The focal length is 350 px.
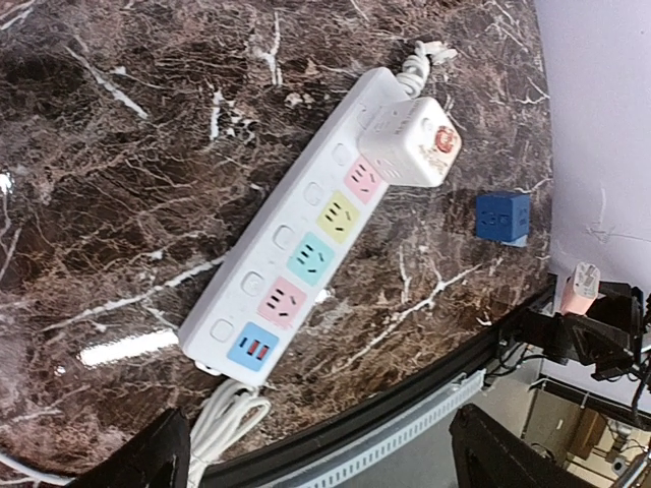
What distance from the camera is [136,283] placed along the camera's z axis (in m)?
0.235

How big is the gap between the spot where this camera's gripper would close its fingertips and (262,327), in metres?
0.177

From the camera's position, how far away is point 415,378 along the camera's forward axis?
433 millimetres

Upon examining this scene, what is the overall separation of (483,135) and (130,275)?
0.463m

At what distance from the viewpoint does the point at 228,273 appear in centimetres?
24.6

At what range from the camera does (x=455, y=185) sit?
0.415 meters

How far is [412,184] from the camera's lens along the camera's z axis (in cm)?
28.1

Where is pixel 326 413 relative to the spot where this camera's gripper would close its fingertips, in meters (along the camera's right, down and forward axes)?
(0.008, 0.132, 0.264)

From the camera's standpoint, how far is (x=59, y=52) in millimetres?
173

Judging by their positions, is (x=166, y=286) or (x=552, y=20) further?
(x=552, y=20)

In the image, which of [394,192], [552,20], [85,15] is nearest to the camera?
[85,15]

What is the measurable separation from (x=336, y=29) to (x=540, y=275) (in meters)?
0.629

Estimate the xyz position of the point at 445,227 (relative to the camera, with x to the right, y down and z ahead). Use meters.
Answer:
(0.160, -0.022, 0.415)

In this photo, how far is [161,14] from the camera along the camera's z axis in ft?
0.678

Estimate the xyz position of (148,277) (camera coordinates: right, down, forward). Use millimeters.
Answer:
(-126, 24, 239)

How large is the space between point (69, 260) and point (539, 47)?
0.834m

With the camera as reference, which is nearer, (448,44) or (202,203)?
(202,203)

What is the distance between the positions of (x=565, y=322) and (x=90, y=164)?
0.434m

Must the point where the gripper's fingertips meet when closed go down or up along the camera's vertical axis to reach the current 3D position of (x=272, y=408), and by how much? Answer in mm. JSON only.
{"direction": "down", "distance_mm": 106}

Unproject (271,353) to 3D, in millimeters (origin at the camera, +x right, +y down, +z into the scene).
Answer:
(-37, 87, 271)

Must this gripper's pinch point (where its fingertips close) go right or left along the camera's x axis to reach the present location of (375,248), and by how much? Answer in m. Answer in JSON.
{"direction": "right", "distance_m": 0.058}

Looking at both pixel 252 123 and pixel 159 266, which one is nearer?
pixel 159 266

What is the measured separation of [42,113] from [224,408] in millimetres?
270

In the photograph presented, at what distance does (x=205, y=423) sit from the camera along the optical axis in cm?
26.0

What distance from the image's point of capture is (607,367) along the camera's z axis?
263 mm

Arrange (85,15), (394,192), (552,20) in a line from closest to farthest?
1. (85,15)
2. (394,192)
3. (552,20)

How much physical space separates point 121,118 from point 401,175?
0.726 feet
